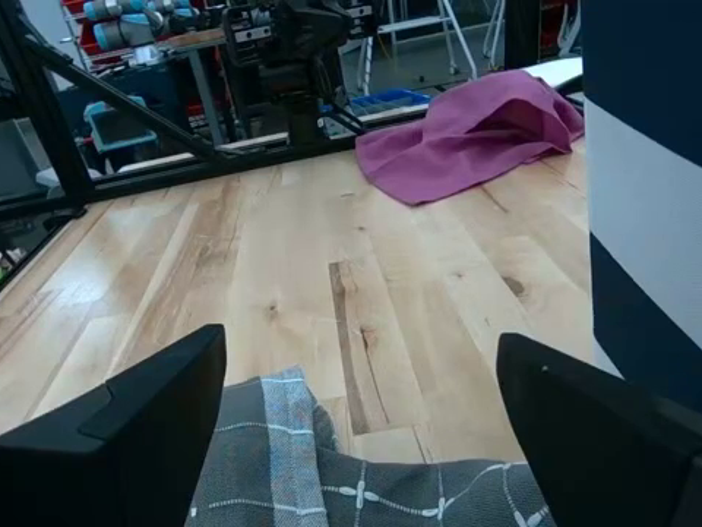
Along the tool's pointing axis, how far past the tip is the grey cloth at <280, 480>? 5.3 centimetres ahead.
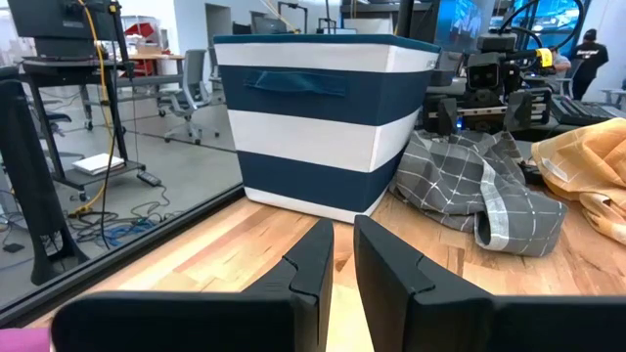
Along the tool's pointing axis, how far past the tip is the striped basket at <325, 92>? 31.4 centimetres ahead.
